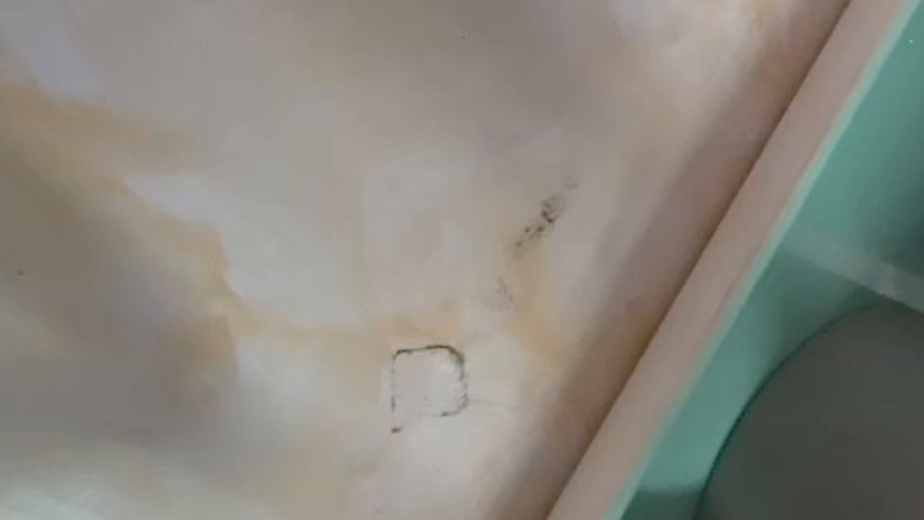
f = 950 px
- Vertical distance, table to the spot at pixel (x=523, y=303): 0.0 cm.
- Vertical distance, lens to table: 10.4 cm.
